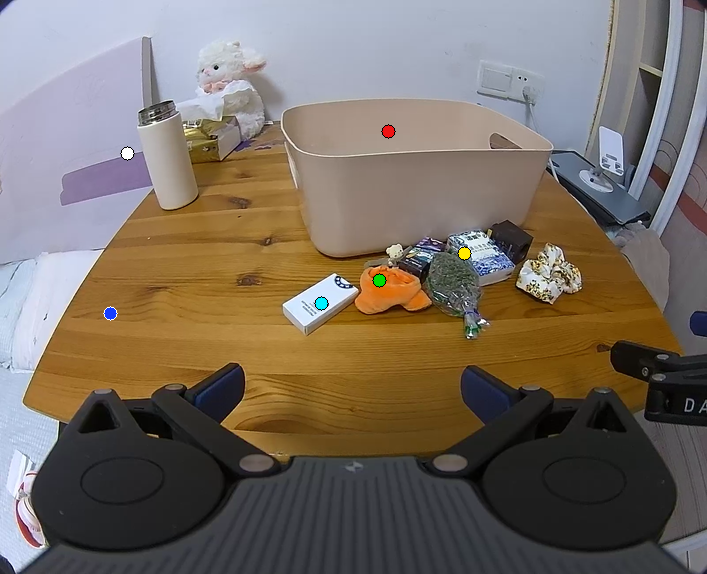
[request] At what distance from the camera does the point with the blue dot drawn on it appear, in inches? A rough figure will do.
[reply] 11 in
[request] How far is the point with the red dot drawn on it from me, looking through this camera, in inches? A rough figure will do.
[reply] 17 in
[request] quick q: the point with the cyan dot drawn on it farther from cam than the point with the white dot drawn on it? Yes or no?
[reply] no
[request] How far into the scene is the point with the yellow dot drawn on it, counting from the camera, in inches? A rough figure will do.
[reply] 12 in
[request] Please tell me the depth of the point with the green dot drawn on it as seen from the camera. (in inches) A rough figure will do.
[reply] 11 in
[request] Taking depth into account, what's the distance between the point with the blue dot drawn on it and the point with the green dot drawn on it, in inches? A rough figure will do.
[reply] 11 in
